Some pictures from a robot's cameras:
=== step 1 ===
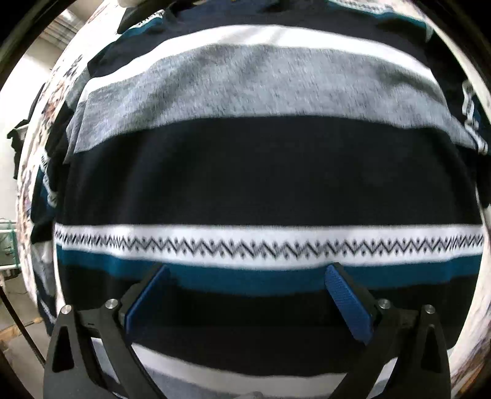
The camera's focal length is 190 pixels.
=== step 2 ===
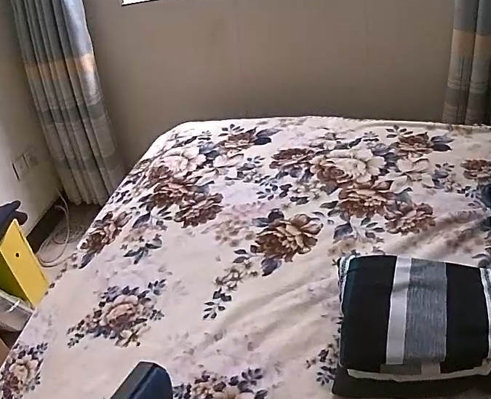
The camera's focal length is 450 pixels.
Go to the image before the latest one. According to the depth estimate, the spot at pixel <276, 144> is 0.13 m from the camera.
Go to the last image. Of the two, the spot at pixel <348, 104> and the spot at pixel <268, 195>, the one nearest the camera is the spot at pixel <268, 195>.
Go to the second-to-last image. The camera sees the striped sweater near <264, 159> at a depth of 0.13 m.
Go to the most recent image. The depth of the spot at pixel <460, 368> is 0.56 m.
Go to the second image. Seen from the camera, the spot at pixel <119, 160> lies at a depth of 2.09 m.
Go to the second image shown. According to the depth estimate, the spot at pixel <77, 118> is 1.98 m from the camera.
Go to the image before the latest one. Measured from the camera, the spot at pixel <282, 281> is 0.11 m away.
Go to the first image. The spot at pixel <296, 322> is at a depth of 0.10 m.
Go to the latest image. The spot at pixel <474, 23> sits 1.27 m from the camera.
